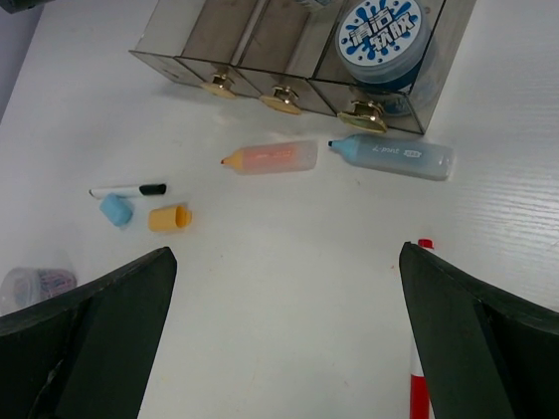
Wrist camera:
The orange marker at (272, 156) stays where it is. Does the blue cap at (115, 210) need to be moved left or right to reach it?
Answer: Right
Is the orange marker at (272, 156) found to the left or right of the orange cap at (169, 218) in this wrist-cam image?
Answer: Right
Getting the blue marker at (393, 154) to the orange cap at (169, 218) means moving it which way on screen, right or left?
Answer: Left
